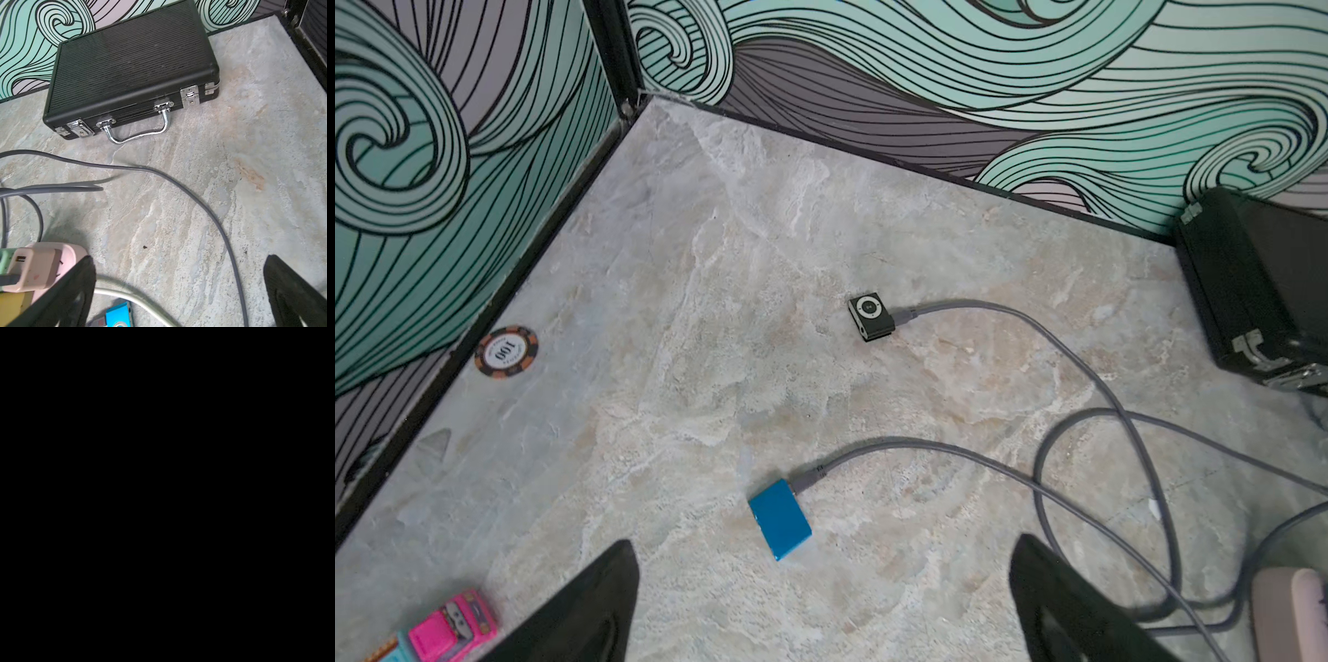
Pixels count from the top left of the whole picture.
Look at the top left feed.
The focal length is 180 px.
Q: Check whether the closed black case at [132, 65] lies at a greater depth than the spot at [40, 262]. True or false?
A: true
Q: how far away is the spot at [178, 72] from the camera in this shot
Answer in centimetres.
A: 28.9
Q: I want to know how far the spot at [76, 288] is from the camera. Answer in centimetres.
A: 8.6
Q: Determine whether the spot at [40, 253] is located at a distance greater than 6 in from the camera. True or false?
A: true
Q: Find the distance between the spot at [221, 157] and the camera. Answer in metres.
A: 0.287
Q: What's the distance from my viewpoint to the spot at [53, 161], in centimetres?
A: 36.2
